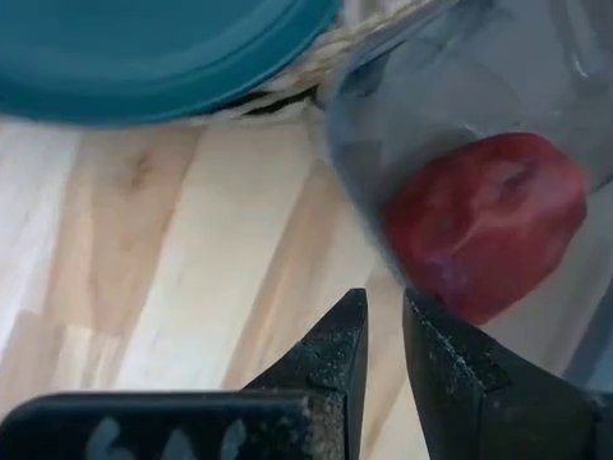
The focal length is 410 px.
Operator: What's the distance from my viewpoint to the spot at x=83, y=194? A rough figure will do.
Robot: It's 17 centimeters away.
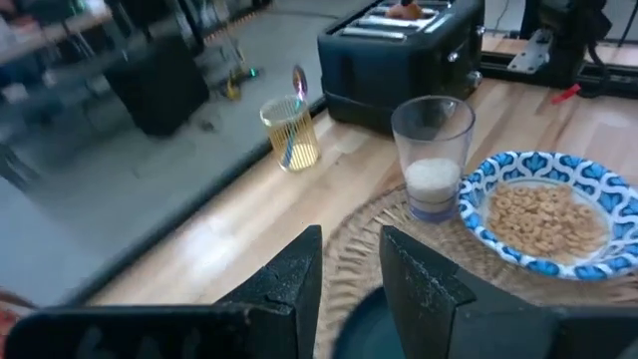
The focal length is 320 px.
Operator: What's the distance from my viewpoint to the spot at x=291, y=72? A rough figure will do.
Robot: It's 281 centimeters away.
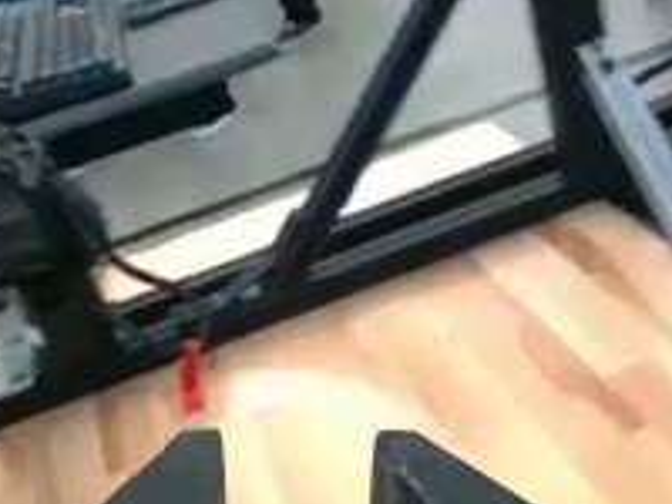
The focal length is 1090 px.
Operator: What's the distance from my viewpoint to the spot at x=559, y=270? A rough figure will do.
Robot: It's 69 centimeters away.
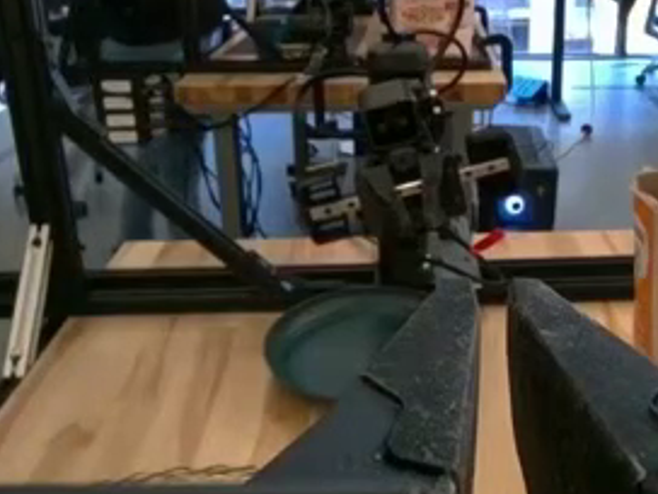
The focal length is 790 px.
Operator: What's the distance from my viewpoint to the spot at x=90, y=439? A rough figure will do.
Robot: It's 69 centimeters away.
